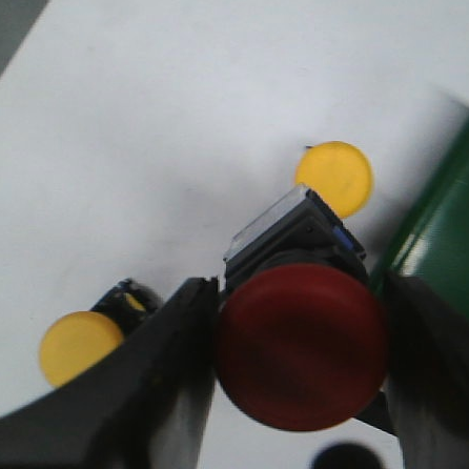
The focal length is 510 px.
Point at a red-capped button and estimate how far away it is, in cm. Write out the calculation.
Pixel: (303, 342)
Endpoints: (217, 347), (387, 347)
Apparent size = 387 - 217 = 170 px
True size ≈ 3.6 cm
Distance from the camera = focal length · true size / apparent size = 510 · 3.6 / 170 = 10.8 cm
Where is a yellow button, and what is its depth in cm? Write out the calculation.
Pixel: (333, 168)
Endpoints: (307, 150), (367, 197)
Apparent size = √((367 - 307)² + (197 - 150)²) = 76 px
True size ≈ 3.6 cm
Distance from the camera = focal length · true size / apparent size = 510 · 3.6 / 76 = 24.2 cm
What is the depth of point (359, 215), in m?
0.32
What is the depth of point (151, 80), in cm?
31.3
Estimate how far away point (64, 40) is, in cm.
31.0
